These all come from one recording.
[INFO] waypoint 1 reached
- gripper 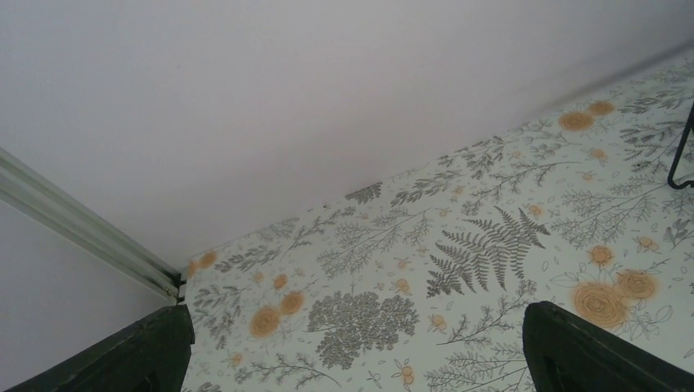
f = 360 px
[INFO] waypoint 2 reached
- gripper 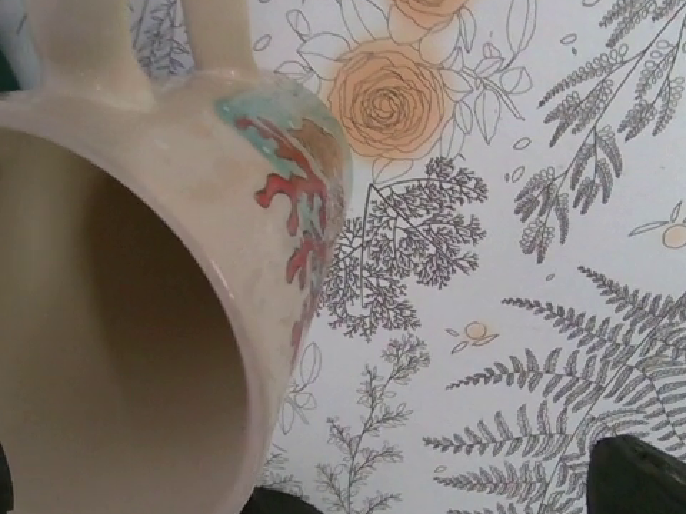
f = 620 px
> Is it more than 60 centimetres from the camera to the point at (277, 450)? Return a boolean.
False
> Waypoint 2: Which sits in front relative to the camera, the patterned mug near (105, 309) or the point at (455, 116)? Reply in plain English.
Looks like the patterned mug near (105, 309).
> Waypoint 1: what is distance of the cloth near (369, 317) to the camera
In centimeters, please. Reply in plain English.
40.2 centimetres or so.
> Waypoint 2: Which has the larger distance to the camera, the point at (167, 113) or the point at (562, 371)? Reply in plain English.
I'd go with the point at (562, 371).
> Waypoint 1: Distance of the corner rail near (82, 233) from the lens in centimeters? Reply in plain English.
It's about 43.9 centimetres away.
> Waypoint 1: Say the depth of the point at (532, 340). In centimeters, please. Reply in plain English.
The point at (532, 340) sits about 9.0 centimetres away.
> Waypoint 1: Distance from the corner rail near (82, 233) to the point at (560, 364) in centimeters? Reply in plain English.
Straight line: 52.5 centimetres.
